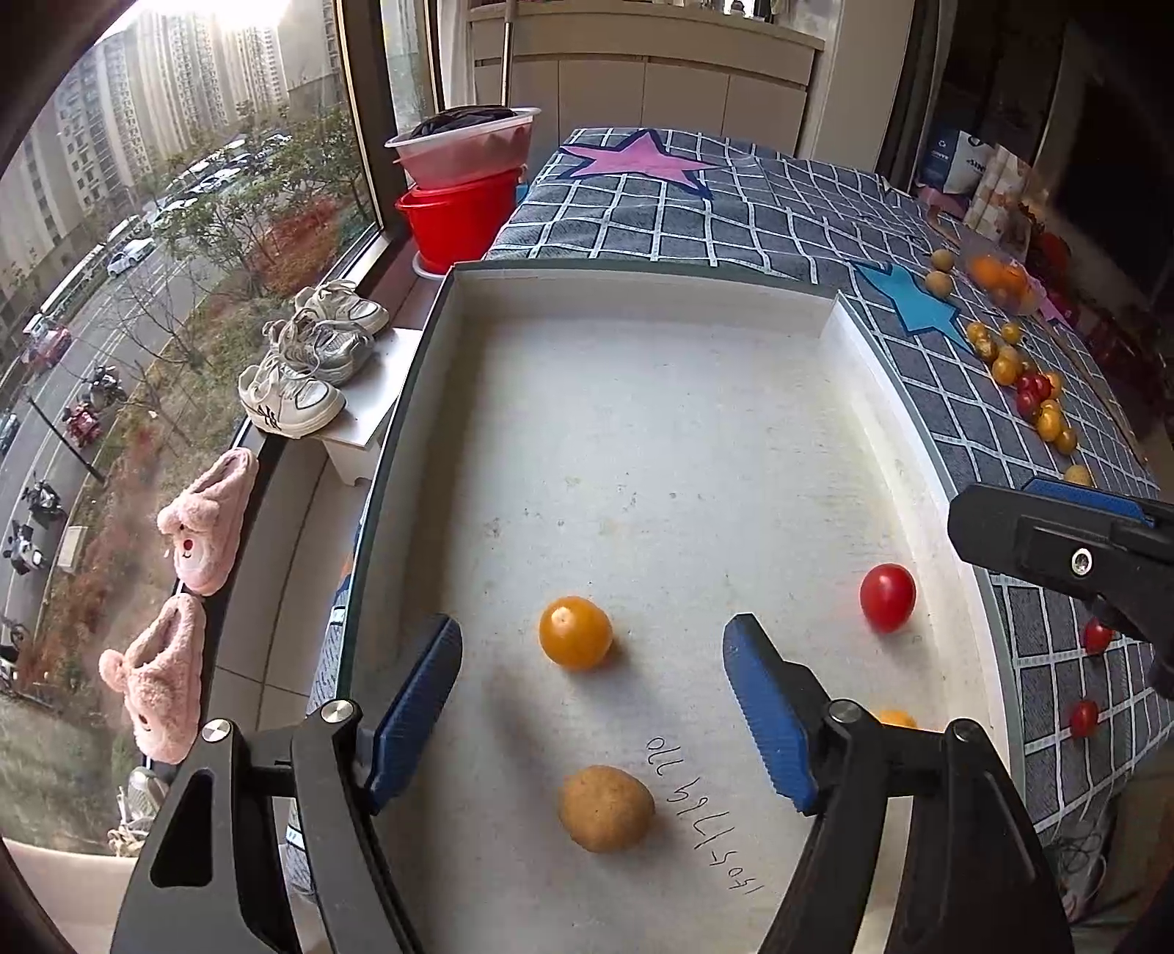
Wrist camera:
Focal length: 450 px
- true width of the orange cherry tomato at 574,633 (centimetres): 2
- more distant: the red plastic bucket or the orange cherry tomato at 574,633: red plastic bucket
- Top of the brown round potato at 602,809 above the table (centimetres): 3
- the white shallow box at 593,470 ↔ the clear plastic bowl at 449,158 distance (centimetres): 101
